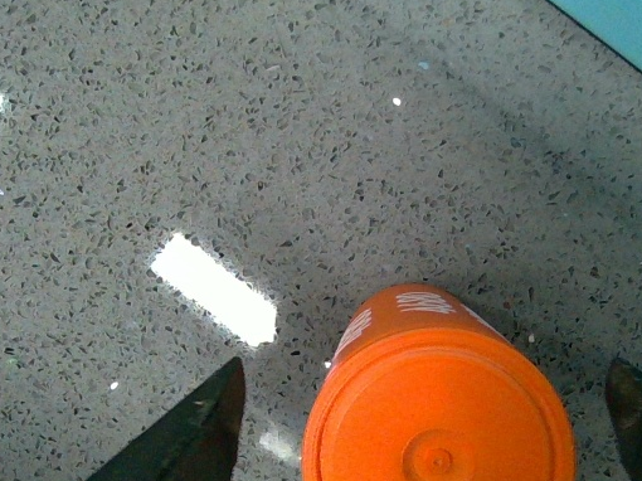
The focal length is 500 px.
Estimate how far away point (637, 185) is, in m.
0.157
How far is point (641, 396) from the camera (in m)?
0.087
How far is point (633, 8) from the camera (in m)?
0.129
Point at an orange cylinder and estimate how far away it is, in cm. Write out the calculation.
Location: (439, 447)
Opposite edges: (309, 419), (567, 419)
Size in pixels = 567 - 309 = 258 px
Actual size ~ 4.2 cm
Depth = focal length * actual size / size in pixels = 500 * 4.2 / 258 = 8.1 cm
